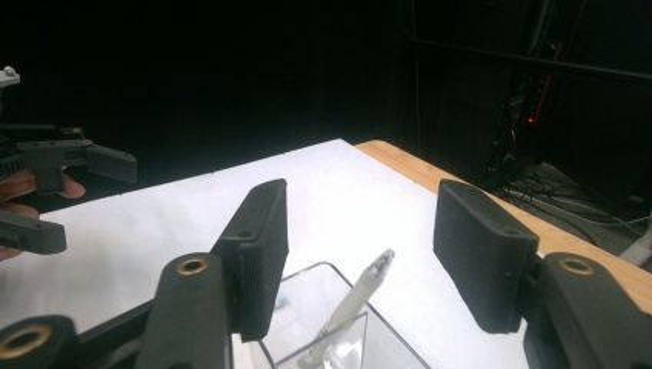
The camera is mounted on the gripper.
The camera sees the pen at (349, 308) at a depth of 7.2 inches.
The surface at (540, 212) appears at a camera distance of 66.9 inches.
Along the optical axis, the box at (308, 286) is offset behind the surface at (477, 242) by 5.3 inches.
Relative to the camera, the surface at (409, 191) sits at a depth of 19.3 inches.
Seen from the camera, the surface at (492, 159) lies at a depth of 70.2 inches.
Between the surface at (431, 288) and the surface at (459, 192), the object deeper in the scene is the surface at (431, 288).
